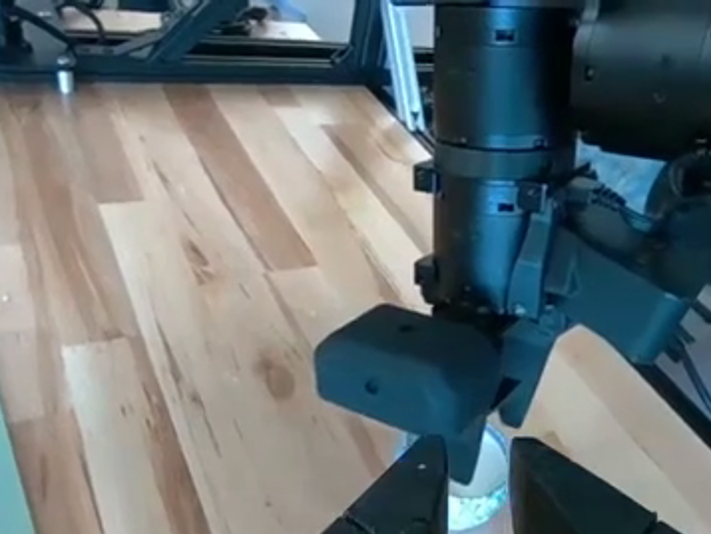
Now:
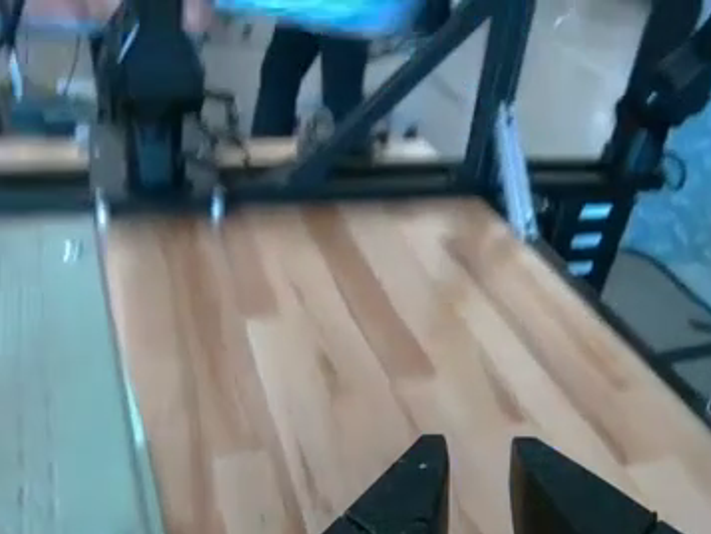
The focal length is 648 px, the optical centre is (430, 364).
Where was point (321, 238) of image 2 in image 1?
[189, 121]
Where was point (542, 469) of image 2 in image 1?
on the gripper
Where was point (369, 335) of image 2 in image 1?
[243, 224]
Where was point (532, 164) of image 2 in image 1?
[420, 54]
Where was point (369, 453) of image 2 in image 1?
[242, 343]
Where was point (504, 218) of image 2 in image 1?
[392, 109]
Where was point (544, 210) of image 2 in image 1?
[431, 101]
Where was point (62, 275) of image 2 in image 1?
out of view
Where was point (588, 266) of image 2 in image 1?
hidden
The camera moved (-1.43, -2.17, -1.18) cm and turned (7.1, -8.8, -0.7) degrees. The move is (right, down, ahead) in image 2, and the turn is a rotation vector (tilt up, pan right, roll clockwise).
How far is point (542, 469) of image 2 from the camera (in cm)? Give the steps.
Match in image 1: it moves with the camera, so can't triangulate
Depth ≈ 9.0 cm
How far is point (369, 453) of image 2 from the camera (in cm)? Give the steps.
Match in image 1: (242, 343)
Lens distortion: small
Without the rotation = (242, 343) rotated by (-7.1, 8.8, 0.7) degrees = (346, 421)
Shift in y = 421 − 453 = -32 px
Pixels from centre = 421 − 364 = 57 px
Depth = (focal length × move down − pixels from centre × move ahead) / shift = (648 × (-2.17) − 57 × (-1.18)) / (-32) = (-1406.16 − (-67.26)) / (-32) = -1338.9 / (-32) = 41.8 cm
